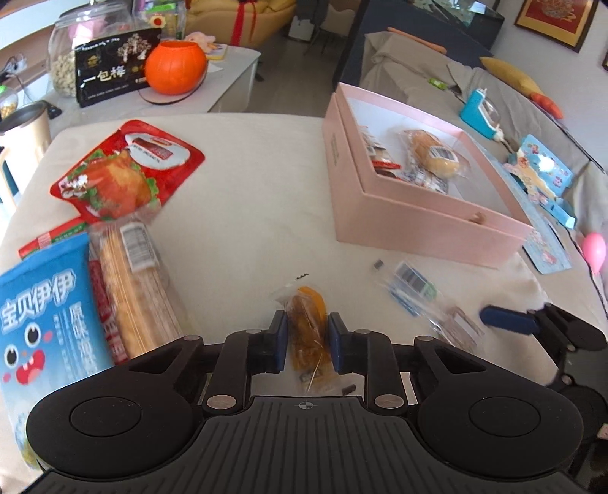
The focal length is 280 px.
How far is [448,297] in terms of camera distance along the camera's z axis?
8.64 inches

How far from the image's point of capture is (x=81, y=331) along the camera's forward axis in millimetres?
104

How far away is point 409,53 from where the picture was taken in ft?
4.404

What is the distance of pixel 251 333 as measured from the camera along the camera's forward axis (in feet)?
0.330

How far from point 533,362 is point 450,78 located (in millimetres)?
1833

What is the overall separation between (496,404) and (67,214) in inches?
10.88

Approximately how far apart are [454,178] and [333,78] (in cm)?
218.8

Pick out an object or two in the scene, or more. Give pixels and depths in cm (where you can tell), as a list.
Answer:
- long biscuit pack (137, 296): 12.4 cm
- open pink box (418, 224): 21.0 cm
- blue bag (46, 315)
- orange pumpkin bowl (175, 68): 48.5 cm
- small orange snack packet (304, 327): 14.0 cm
- red chicken pouch (125, 175): 18.7 cm

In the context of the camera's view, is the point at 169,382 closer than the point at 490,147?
Yes

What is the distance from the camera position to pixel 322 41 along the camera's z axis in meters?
2.968

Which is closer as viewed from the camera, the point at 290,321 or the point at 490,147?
the point at 290,321

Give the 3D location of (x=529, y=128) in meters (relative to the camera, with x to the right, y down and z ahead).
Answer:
(1.083, -0.591, 0.951)

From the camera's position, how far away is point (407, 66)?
1366 millimetres

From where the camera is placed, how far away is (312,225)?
22.9 cm

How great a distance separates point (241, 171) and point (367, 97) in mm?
189

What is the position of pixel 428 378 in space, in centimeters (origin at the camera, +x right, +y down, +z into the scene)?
(3.6, 3.8, 7.2)

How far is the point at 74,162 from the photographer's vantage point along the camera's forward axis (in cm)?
20.3

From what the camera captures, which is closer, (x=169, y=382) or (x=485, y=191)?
(x=169, y=382)
